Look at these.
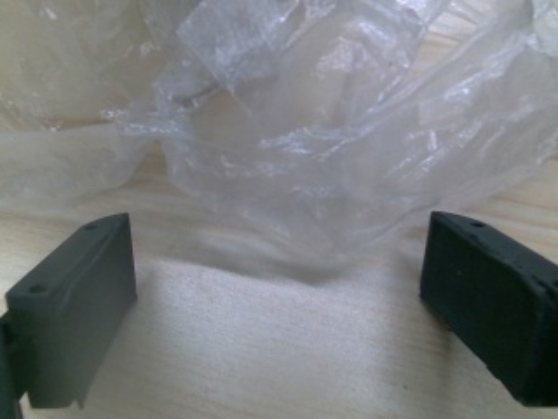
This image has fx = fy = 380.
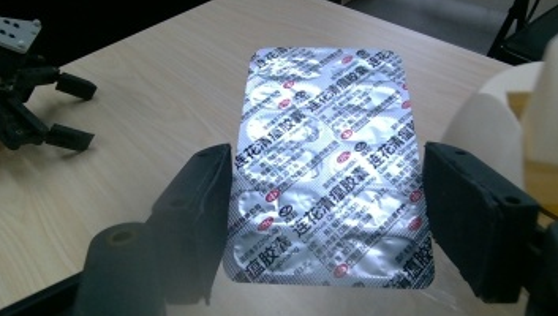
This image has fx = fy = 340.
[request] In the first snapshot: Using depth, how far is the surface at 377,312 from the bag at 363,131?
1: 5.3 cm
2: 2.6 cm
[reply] 1: 5.3 cm
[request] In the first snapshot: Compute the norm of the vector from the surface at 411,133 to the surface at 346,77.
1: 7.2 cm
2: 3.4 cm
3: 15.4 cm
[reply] 2: 3.4 cm
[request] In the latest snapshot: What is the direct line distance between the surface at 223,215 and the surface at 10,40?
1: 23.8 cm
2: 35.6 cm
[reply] 2: 35.6 cm
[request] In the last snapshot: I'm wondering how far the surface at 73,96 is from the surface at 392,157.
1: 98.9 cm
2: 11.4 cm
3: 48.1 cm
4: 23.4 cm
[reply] 3: 48.1 cm
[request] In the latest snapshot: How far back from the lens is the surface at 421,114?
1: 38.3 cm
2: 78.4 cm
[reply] 1: 38.3 cm
